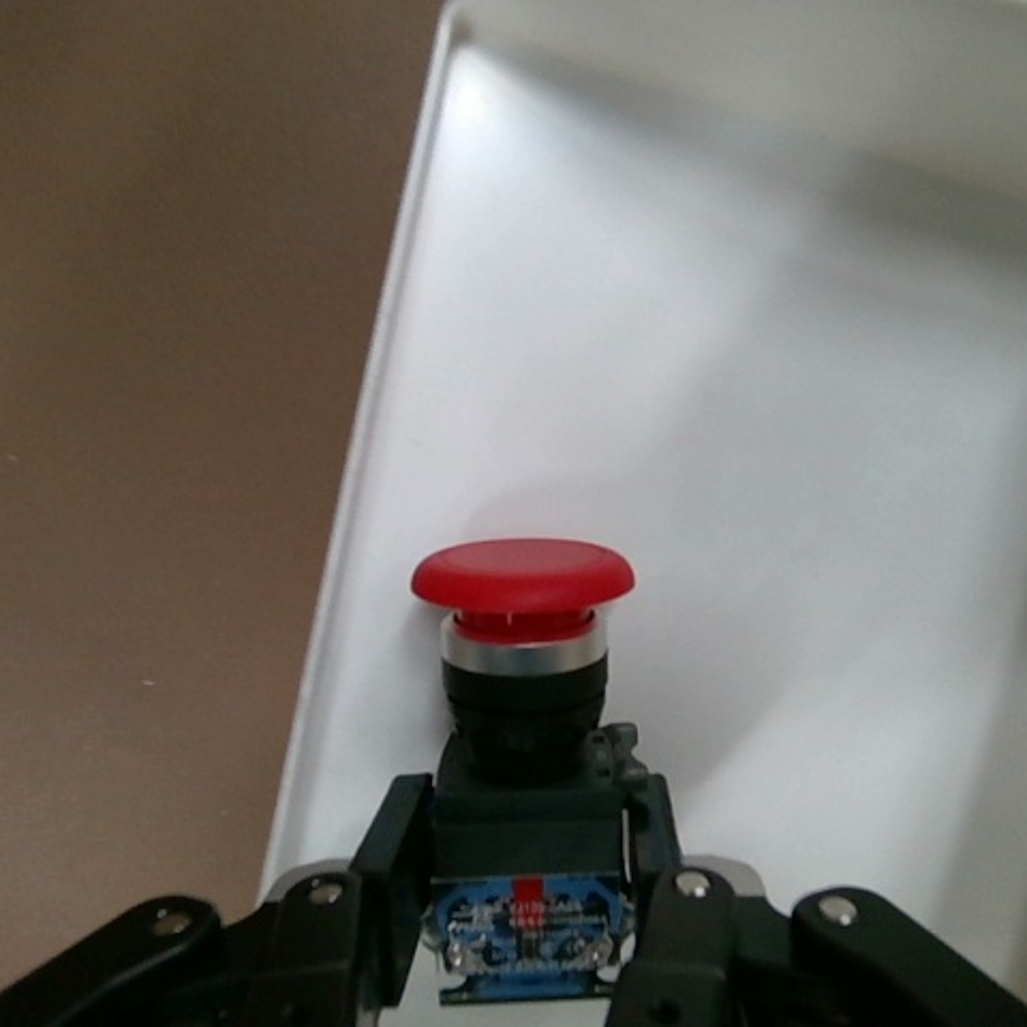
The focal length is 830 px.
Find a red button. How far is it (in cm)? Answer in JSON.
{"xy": [514, 589], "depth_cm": 12.2}
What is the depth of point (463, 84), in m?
0.148
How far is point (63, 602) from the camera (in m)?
0.302
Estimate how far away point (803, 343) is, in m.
0.159
